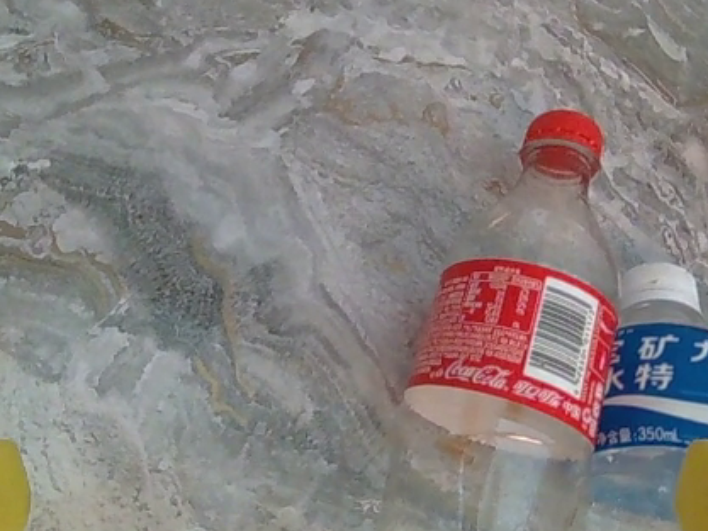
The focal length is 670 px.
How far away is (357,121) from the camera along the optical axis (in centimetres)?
28.3

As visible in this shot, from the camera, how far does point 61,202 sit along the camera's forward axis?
236mm

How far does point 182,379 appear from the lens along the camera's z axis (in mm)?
229

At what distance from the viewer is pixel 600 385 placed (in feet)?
0.69

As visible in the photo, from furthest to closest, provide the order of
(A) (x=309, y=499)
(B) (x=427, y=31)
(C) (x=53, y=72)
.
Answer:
(B) (x=427, y=31)
(C) (x=53, y=72)
(A) (x=309, y=499)

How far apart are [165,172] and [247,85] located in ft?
0.17

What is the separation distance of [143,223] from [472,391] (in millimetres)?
131

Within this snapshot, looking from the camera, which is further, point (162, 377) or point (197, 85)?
point (197, 85)

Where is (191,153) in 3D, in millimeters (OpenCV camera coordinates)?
(-64, -44, 256)

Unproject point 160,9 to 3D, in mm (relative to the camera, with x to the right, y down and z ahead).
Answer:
(-82, -108, 273)

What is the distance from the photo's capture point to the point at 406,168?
282 millimetres

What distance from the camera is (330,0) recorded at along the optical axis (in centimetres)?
30.0

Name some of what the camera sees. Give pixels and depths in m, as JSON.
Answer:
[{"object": "blue-labelled bottle", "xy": [673, 389], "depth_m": 0.219}]

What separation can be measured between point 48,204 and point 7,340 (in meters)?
0.05

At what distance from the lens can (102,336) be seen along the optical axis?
226mm

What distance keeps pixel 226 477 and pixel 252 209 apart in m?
0.10

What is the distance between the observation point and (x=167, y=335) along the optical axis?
0.23 meters

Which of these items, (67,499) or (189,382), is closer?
(67,499)
